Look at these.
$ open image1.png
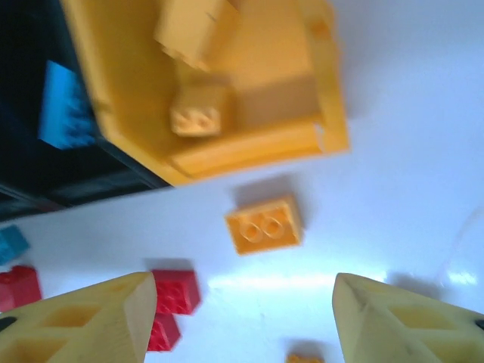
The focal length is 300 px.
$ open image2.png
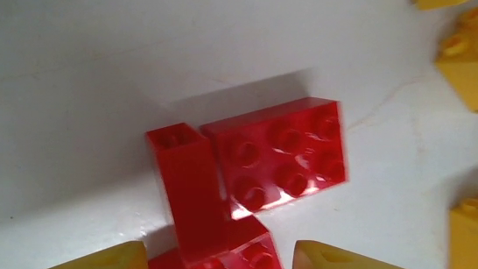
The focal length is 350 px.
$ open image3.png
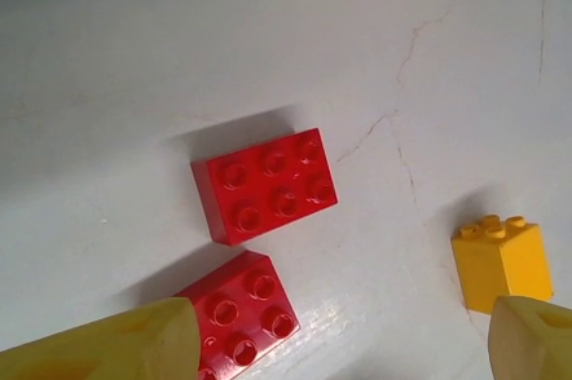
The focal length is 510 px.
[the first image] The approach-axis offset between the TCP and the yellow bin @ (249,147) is 4 inches.
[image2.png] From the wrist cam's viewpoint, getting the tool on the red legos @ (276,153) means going up.
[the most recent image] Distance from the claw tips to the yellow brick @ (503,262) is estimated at 7 inches.
